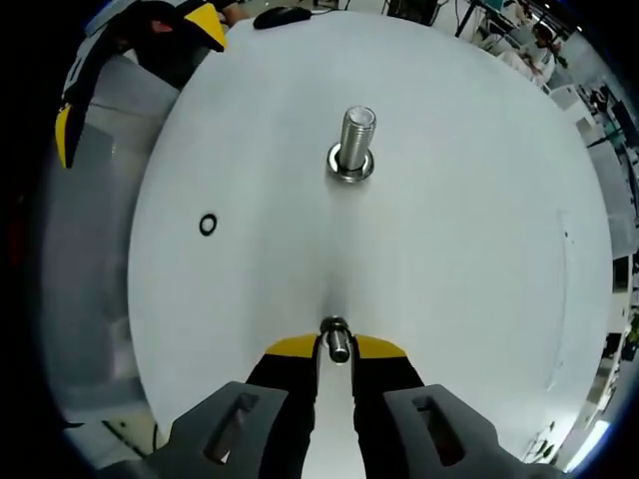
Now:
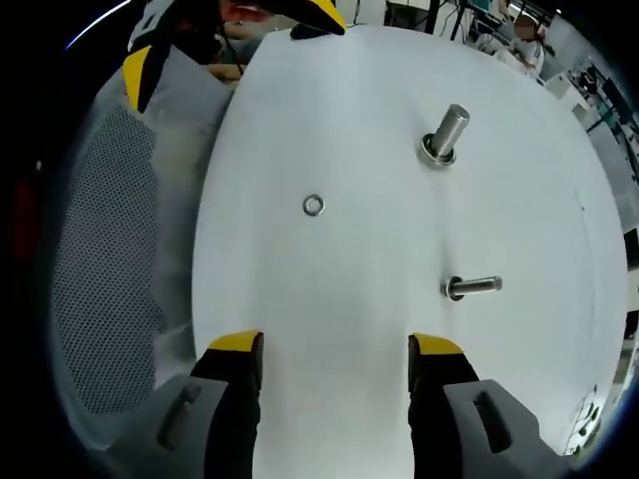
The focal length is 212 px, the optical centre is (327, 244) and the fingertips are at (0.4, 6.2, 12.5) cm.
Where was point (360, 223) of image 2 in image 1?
[246, 246]
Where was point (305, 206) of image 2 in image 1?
[202, 225]
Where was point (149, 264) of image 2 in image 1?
[102, 258]
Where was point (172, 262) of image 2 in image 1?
[118, 259]
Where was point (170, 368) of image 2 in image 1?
[121, 349]
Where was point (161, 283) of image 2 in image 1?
[111, 277]
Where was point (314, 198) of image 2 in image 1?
[209, 217]
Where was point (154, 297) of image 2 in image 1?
[107, 289]
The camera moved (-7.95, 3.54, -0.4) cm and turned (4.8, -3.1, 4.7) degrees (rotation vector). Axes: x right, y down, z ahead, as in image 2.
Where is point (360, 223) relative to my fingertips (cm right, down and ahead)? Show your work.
Same point in image 1: (246, 246)
Lens distortion: small
Without the rotation = (246, 246) rotated by (-4.8, 3.1, -4.7) degrees = (260, 270)
Disparity in x = 260 − 360 = -100 px
Pixels from centre = 260 − 327 = -67 px
Depth = (focal length × move right − pixels from centre × move ahead) ÷ disparity = (212 × (-7.95) − (-67) × (-0.4)) ÷ (-100) = (-1685.4 − 26.8) ÷ (-100) = -1712.2 ÷ (-100) = 17.1 cm
Right of the camera = (x − centre x) × depth ÷ focal length = (360 − 327) × 17.1 ÷ 212 = 2.7 cm
Down from the camera = (y − centre y) × depth ÷ focal length = (223 − 244) × 17.1 ÷ 212 = -1.7 cm
From the fingertips = (right, down, depth) − fingertips = (2.7, -1.7, 17.1) − (0.4, 6.2, 12.5) = (2.3, -7.9, 4.6) cm
Would the fingertips close on that exact spot? no
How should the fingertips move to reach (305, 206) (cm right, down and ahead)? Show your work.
Same point in image 1: (202, 225)
Lens distortion: too large to triangulate
Depth ≈ 16.9 cm
Right of the camera = (x − centre x) × depth ÷ focal length = (305 − 327) × 16.9 ÷ 212 = -1.8 cm
Down from the camera = (y − centre y) × depth ÷ focal length = (206 − 244) × 16.9 ÷ 212 = -3.0 cm
From the fingertips = (right, down, depth) − fingertips = (-1.8, -3.0, 16.9) − (0.4, 6.2, 12.5) = (-2.2, -9.2, 4.4) cm
Would the fingertips close on that exact spot? no
